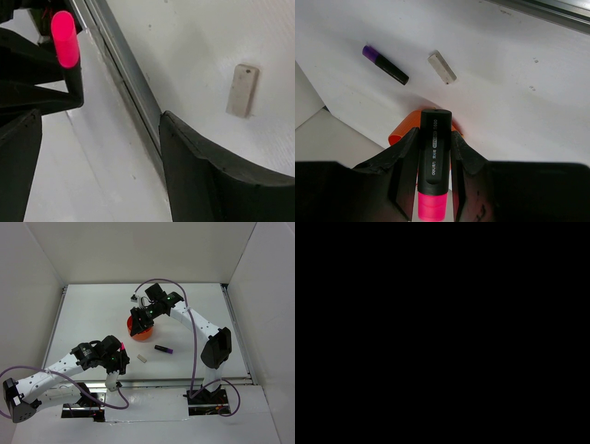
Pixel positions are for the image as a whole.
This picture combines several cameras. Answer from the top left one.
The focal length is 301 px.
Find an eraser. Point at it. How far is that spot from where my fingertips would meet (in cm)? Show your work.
Where the fingertips would meet: at (99, 116), depth ≈ 14.9 cm
Eraser: at (242, 90), depth ≈ 30.6 cm
Forward = object depth − fingertip depth = 30.6 − 14.9 = 15.7 cm
Right of the fingertips ≈ 14.0 cm
Down from the fingertips ≈ -0.6 cm
Total distance = √(forward² + right² + down²) = √(15.7² + 14.0² + (-0.6)²) = 21.0 cm
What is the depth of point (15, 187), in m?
0.11
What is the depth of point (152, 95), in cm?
40.5
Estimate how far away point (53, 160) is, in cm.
61.6
